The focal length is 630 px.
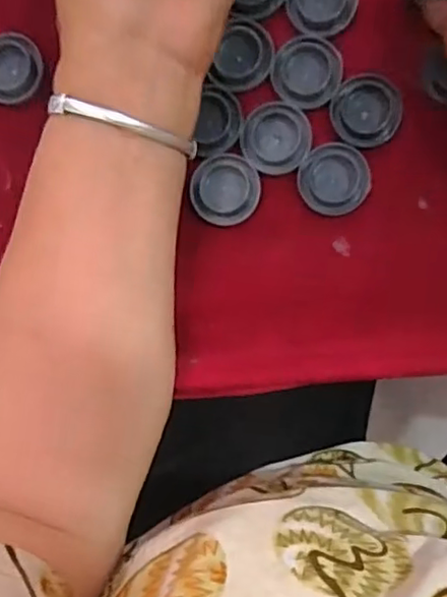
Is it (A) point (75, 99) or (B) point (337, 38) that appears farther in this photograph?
(B) point (337, 38)

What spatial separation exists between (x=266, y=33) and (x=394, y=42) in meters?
0.06

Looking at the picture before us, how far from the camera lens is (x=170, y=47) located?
0.27 metres

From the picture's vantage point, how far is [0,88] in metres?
0.35

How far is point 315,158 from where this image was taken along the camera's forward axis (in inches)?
12.50

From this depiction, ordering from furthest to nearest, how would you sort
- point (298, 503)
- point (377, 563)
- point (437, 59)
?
point (437, 59) → point (298, 503) → point (377, 563)

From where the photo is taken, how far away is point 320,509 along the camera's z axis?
0.28 meters

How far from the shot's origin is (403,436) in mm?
1008

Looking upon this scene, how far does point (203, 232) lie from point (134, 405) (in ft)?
0.31

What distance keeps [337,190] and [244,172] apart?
46 mm

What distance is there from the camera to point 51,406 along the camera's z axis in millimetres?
261

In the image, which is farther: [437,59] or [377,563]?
[437,59]

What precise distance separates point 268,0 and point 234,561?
26.3 centimetres

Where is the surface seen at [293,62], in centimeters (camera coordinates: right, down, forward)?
(3.5, -11.1, 32.4)

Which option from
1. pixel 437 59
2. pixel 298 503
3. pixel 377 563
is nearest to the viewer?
pixel 377 563

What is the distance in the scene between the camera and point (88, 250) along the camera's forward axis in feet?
0.88

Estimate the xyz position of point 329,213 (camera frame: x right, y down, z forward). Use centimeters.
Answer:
(5.3, -4.0, 31.6)

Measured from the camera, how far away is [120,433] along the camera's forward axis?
0.28 meters

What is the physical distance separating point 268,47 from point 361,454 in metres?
0.26

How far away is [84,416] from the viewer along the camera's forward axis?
268 millimetres

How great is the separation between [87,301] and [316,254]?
115mm

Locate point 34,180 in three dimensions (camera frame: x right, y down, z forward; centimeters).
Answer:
(-7.7, -4.6, 27.6)

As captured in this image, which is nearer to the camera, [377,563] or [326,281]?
[377,563]
